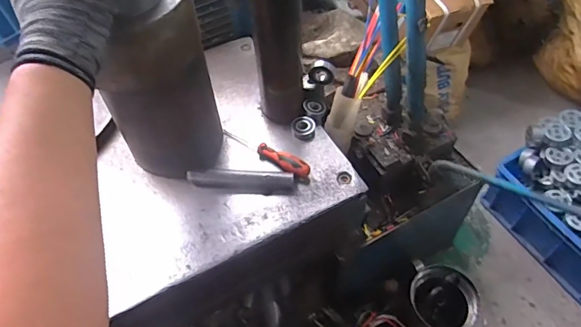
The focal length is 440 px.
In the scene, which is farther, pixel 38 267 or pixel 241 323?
pixel 241 323

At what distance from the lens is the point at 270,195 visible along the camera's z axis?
58.6 cm

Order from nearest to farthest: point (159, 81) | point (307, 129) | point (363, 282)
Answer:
point (159, 81) < point (307, 129) < point (363, 282)

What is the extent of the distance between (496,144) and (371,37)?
72.7cm

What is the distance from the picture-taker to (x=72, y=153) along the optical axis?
0.289 meters

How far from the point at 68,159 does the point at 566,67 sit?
1310 mm

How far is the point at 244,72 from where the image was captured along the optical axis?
0.736 m

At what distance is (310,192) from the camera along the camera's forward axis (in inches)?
22.96

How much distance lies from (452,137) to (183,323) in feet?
2.010

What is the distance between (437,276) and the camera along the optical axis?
0.794 meters

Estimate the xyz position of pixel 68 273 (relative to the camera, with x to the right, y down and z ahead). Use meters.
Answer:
(-0.121, 0.060, 0.243)

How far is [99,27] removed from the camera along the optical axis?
1.121ft

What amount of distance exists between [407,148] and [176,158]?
37.9cm

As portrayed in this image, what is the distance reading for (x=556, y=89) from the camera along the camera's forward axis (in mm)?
1265

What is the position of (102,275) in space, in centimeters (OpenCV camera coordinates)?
(-11.8, 7.0, 28.0)

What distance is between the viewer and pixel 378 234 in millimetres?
752

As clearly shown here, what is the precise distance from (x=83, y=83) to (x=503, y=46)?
4.549ft

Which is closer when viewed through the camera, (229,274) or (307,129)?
(307,129)

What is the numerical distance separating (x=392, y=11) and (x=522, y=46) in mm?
1009

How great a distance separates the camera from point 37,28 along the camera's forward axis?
323 millimetres

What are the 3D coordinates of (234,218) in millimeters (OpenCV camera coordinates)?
(-72, 70, 566)

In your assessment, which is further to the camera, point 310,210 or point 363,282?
point 363,282

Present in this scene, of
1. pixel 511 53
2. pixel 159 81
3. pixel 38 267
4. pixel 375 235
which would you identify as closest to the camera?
pixel 38 267
